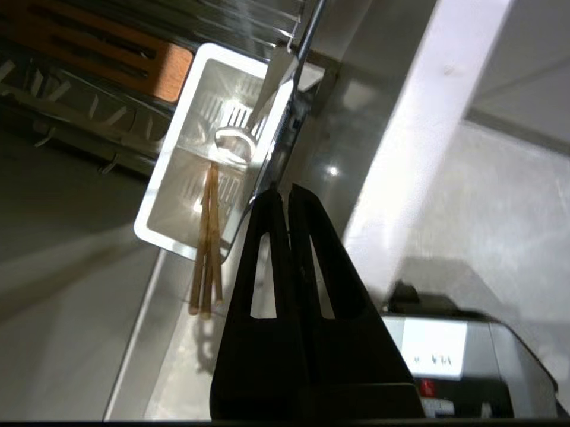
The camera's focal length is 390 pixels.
In camera coordinates, the spot at pixel (493, 289) has a depth of 902 millimeters.
The straight-line distance between the spot at pixel (510, 224) and the spot at pixel (460, 359) is 364 millimeters.
The z-distance from the camera to the spot at pixel (459, 296) is 907 millimeters.
The scene depth at the spot at pixel (539, 158) is 849 millimeters.
